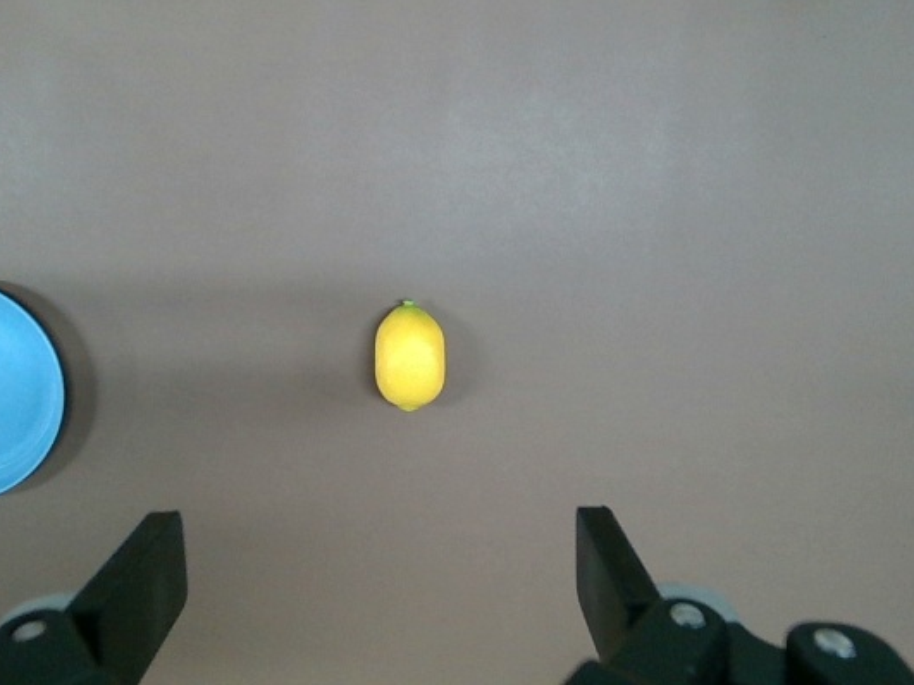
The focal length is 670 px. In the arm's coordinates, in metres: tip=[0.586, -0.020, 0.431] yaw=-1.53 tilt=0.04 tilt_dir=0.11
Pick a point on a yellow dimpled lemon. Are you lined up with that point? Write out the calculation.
Yellow dimpled lemon: pixel (408, 336)
Going straight down, the gripper lands at: (410, 310)
Offset right in the image ~ -0.001 m
Offset up in the image ~ -0.019 m
Image right, in the arm's axes = (cos(yaw), sin(yaw)) = (cos(-1.53), sin(-1.53)) = (0.041, -0.999)
Image up, in the arm's axes = (-sin(yaw), cos(yaw)) = (0.999, 0.041)
Move = offset right * image right + offset up * image up = -0.001 * (0.041, -0.999) + (-0.019) * (0.999, 0.041) = (-0.019, 0.000) m
New position = tip + move = (0.586, -0.020) + (-0.019, 0.000) = (0.567, -0.020) m
Distance to move = sqrt((-0.019)**2 + 0.000**2) = 0.019 m
Lined up (within 0.02 m)? 0.019 < 0.02, so yes
